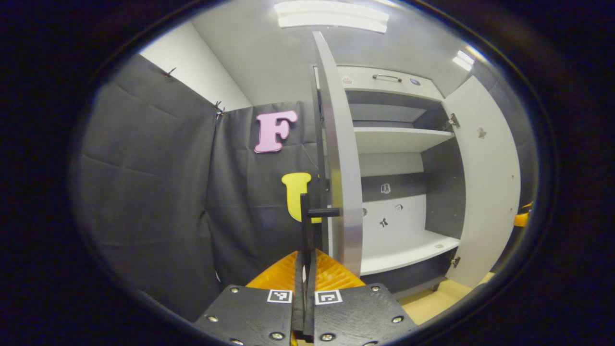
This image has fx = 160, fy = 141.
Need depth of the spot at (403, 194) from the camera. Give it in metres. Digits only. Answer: 0.437
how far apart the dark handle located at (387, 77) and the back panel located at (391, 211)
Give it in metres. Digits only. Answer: 0.456
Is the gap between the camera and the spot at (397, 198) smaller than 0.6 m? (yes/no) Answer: Yes
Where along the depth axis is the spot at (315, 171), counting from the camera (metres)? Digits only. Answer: 0.581
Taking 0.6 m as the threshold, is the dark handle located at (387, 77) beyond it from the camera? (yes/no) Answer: No
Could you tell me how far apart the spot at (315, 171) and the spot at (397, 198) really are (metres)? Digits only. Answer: 0.317
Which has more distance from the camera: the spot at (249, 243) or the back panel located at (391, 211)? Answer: spot at (249, 243)
